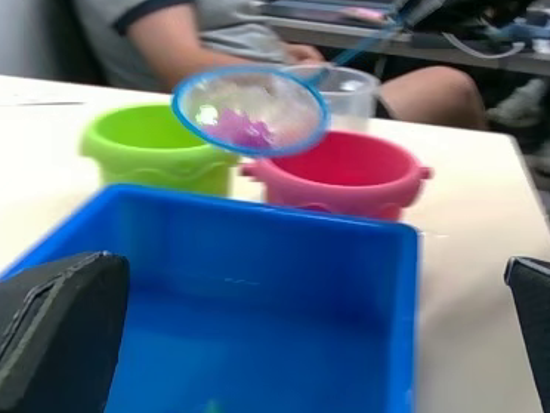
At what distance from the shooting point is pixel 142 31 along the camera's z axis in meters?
1.005

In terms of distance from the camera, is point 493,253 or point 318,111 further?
point 493,253

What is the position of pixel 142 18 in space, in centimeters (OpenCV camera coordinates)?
(-22.0, -31.1, 99.9)

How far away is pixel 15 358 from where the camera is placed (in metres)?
0.061

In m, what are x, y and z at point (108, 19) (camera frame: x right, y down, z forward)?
(-0.286, -0.319, 1.034)

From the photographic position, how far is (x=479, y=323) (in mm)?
383

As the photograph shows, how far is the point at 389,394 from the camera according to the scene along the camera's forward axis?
0.220 metres

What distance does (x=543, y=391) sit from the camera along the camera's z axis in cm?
8.7

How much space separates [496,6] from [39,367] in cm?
37.2

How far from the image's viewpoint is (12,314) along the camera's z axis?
0.068 metres

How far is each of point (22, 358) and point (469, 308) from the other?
0.377m

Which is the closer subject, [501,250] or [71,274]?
[71,274]

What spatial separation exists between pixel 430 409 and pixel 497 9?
0.809ft

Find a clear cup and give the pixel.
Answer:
(355, 96)

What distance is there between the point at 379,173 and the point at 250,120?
0.127m

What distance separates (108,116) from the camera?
466mm

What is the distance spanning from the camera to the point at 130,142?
482 mm

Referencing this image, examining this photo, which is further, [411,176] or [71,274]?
[411,176]
